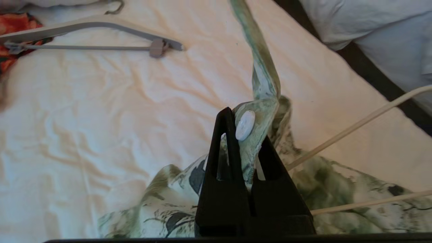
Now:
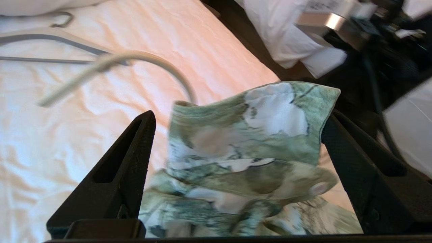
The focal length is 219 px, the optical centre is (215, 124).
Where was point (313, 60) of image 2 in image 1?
[371, 40]
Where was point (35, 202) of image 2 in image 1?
[109, 189]
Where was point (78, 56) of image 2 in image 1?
[133, 43]
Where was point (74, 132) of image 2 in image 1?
[137, 120]
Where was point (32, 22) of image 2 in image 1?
[88, 10]
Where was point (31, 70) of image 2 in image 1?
[92, 58]
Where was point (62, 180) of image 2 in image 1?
[131, 168]
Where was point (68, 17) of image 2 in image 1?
[120, 4]
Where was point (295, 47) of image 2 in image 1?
[350, 26]
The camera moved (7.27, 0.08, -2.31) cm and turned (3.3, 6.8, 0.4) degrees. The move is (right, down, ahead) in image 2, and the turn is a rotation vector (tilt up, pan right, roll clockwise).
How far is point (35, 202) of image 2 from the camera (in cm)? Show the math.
Match in image 1: (109, 189)
Lens distortion: small
With the camera's turn undone = (109, 189) rotated by (-3.3, -6.8, -0.4) degrees = (73, 209)
Parallax in x = 73 − 35 = 38 px
Pixels from centre = 73 − 215 = -142 px
Depth = (focal length × move right − pixels from centre × move ahead) ÷ parallax = (219 × 7.27 − (-142) × (-2.31)) ÷ 38 = (1592.13 − 328.02) ÷ 38 = 1264.11 ÷ 38 = 33.3 cm
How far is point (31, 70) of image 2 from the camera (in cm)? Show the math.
Match in image 1: (92, 58)
Lens distortion: small
With the camera's turn undone = (92, 58) rotated by (-3.3, -6.8, -0.4) degrees = (57, 68)
Parallax in x = 57 − 31 = 26 px
Pixels from centre = 57 − 215 = -158 px
Depth = (focal length × move right − pixels from centre × move ahead) ÷ parallax = (219 × 7.27 − (-158) × (-2.31)) ÷ 26 = (1592.13 − 364.98) ÷ 26 = 1227.15 ÷ 26 = 47.2 cm
